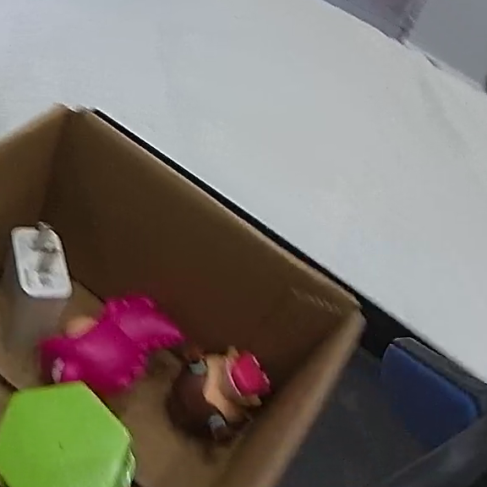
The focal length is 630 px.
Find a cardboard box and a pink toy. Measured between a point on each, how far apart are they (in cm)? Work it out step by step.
Cardboard box: pixel (139, 229), depth: about 27.3 cm
Pink toy: pixel (106, 351), depth: about 25.0 cm
Gap across the image: about 5.0 cm
Depth gap = 27.3 - 25.0 = 2.3 cm
Straight-line distance = sqrt(gap across the image^2 + depth gap^2) = sqrt(5.0^2 + 2.3^2) = 5.5 cm
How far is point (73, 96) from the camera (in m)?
0.43
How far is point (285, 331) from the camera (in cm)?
25.2
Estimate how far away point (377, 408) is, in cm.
31.2
